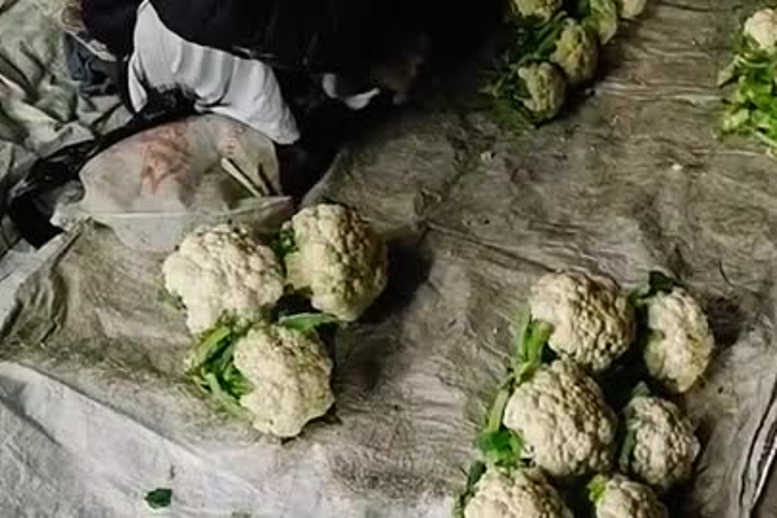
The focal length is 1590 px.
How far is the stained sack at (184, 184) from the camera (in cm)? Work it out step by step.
Edge pixels: (78, 207), (279, 161)
Physical size ≈ 25.4 cm
Apparent size = sqrt((279 - 78)^2 + (207 - 161)^2) = 206 px
Distance from the camera = focal length * physical size / apparent size = 1590 * 25.4 / 206 = 196.0 cm
